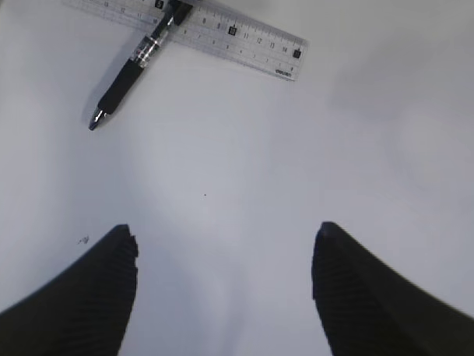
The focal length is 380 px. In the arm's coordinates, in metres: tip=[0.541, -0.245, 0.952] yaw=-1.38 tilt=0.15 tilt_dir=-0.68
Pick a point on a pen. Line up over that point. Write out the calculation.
Pen: pixel (135, 61)
Going straight down, the gripper lands at: (191, 118)
Gap right in the image ≈ -0.035 m
Gap up in the image ≈ 0.040 m
Image right, in the arm's axes = (cos(yaw), sin(yaw)) = (cos(-1.38), sin(-1.38)) = (0.190, -0.982)
Image up, in the arm's axes = (-sin(yaw), cos(yaw)) = (0.982, 0.190)
Move = gap right × image right + gap up × image up = -0.035 × (0.190, -0.982) + 0.040 × (0.982, 0.190) = (0.033, 0.042) m
Target = tip + move = (0.541, -0.245) + (0.033, 0.042) = (0.574, -0.203) m
Distance to move = √(0.033² + 0.042²) = 0.053 m
Lined up before moving (within 0.02 m)? 0.053 ≥ 0.02, so no
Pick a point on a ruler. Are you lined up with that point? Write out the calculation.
Ruler: pixel (208, 29)
Going straight down, the gripper lands at: (191, 118)
Gap right in the image ≈ 0.014 m
Gap up in the image ≈ 0.060 m
Image right, in the arm's axes = (cos(yaw), sin(yaw)) = (cos(-1.38), sin(-1.38)) = (0.190, -0.982)
Image up, in the arm's axes = (-sin(yaw), cos(yaw)) = (0.982, 0.190)
Move = gap right × image right + gap up × image up = 0.014 × (0.190, -0.982) + 0.060 × (0.982, 0.190) = (0.062, -0.002) m
Target = tip + move = (0.541, -0.245) + (0.062, -0.002) = (0.603, -0.247) m
Distance to move = √(0.062² + (-0.002)²) = 0.062 m
Lined up (within 0.02 m)? 0.062 ≥ 0.02, so no
